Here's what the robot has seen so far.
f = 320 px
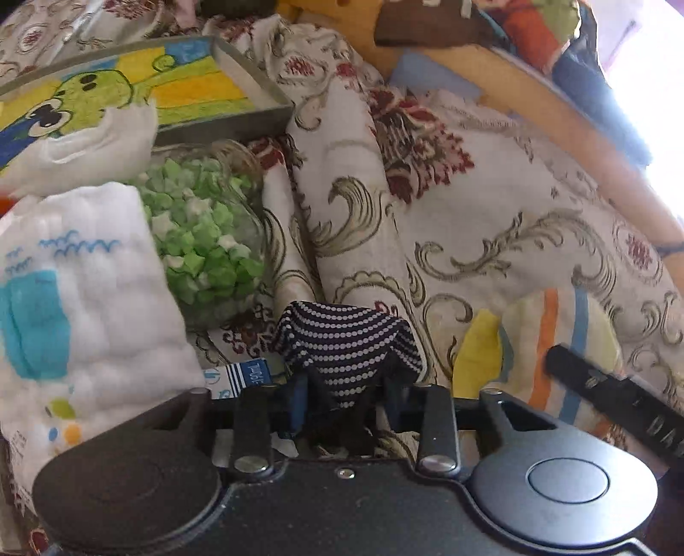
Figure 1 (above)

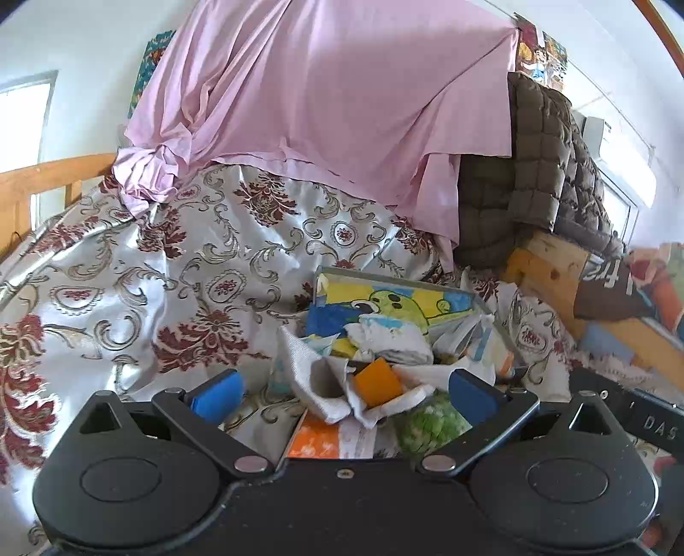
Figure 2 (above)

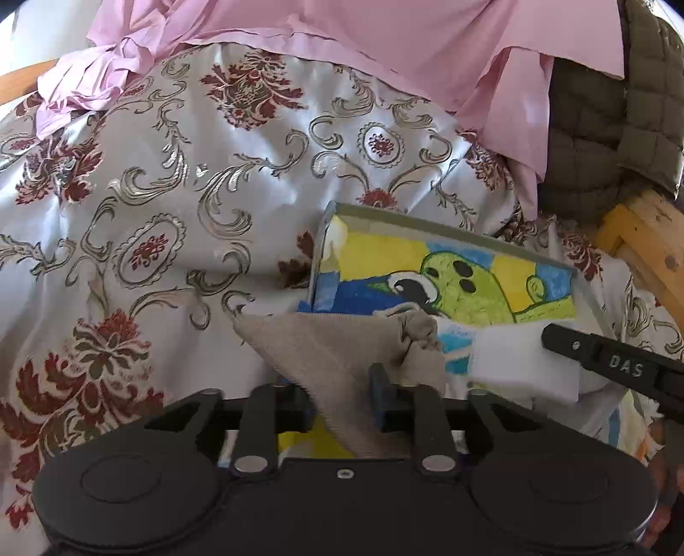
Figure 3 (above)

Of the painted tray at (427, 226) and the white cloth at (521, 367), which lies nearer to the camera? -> The white cloth is nearer.
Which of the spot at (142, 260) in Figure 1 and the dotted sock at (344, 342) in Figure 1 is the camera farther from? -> Probably the dotted sock at (344, 342) in Figure 1.
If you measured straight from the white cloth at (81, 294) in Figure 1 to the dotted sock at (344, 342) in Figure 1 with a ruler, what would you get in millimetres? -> 102 millimetres or so.
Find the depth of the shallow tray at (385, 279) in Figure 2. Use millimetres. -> Roughly 642 millimetres from the viewpoint.
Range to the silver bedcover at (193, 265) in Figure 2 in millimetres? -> Somewhere near 522 millimetres.
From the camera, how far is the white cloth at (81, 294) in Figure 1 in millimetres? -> 77 millimetres.
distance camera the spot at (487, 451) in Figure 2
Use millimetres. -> Its depth is about 63 millimetres.
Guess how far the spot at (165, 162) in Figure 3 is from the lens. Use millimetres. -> It's 272 millimetres away.
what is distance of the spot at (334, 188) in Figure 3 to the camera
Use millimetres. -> 338 millimetres.
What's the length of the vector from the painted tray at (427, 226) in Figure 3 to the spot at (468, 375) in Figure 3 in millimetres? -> About 186 millimetres, straight-line.
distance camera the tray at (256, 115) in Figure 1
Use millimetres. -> The camera is 244 millimetres from the tray at (256, 115) in Figure 1.
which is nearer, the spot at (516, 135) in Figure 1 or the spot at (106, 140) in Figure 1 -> The spot at (106, 140) in Figure 1, I think.
